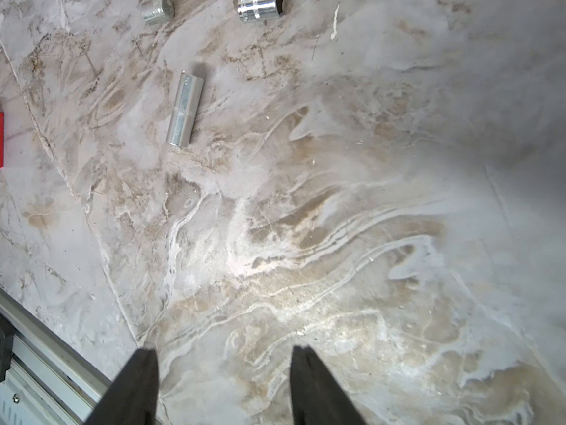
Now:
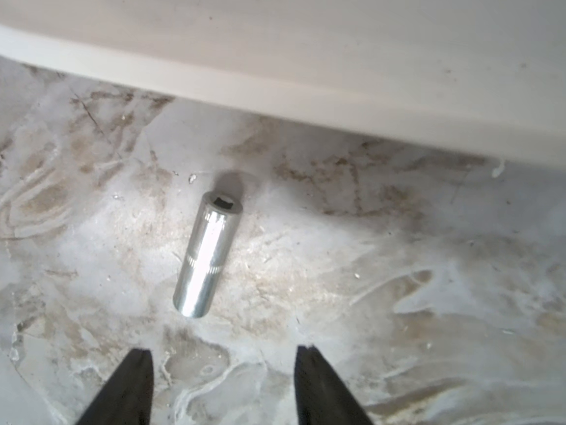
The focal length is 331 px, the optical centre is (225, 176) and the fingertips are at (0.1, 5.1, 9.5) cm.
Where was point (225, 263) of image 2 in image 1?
[197, 118]
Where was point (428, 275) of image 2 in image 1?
[306, 110]
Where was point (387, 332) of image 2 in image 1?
[288, 155]
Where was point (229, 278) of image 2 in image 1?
[200, 132]
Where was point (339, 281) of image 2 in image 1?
[258, 123]
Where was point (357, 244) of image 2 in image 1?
[265, 96]
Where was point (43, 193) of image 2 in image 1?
[113, 96]
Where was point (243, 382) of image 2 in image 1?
[208, 210]
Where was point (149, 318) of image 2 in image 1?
[158, 169]
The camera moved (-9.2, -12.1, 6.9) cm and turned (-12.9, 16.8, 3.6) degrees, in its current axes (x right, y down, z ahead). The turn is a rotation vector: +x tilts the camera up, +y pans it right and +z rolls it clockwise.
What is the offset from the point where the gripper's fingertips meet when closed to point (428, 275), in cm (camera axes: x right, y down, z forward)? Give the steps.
In image 1: (306, 110)
Lens distortion: small
With the camera's turn undone = (306, 110) rotated by (12.9, -16.8, -3.6) degrees = (202, 28)
Shift in y = 28 - 275 = -247 px
Pixels from centre = 28 - 176 = -148 px
Depth = (focal length * move down - pixels from centre * move ahead) / shift = (331 * (-12.1) - (-148) * 6.9) / (-247) = (-4005.1 - (-1021.2)) / (-247) = -2983.9 / (-247) = 12.1 cm
Right of the camera ~ 7.4 cm
Down from the camera ~ 3.4 cm
Offset = (right, down, depth) - fingertips = (7.4, 3.4, 12.1) - (0.1, 5.1, 9.5) = (7.3, -1.7, 2.6) cm
Between the fingers? no
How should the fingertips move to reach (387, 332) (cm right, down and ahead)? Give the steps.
In image 1: (288, 155)
Lens distortion: small
With the camera's turn undone = (288, 155) rotated by (12.9, -16.8, -3.6) degrees = (186, 77)
Shift in y = 77 - 332 = -255 px
Pixels from centre = 77 - 176 = -99 px
Depth = (focal length * move down - pixels from centre * move ahead) / shift = (331 * (-12.1) - (-99) * 6.9) / (-255) = (-4005.1 - (-683.1)) / (-255) = -3322 / (-255) = 13.0 cm
Right of the camera ~ 6.4 cm
Down from the camera ~ 5.8 cm
Offset = (right, down, depth) - fingertips = (6.4, 5.8, 13.0) - (0.1, 5.1, 9.5) = (6.3, 0.7, 3.5) cm
Between the fingers? no
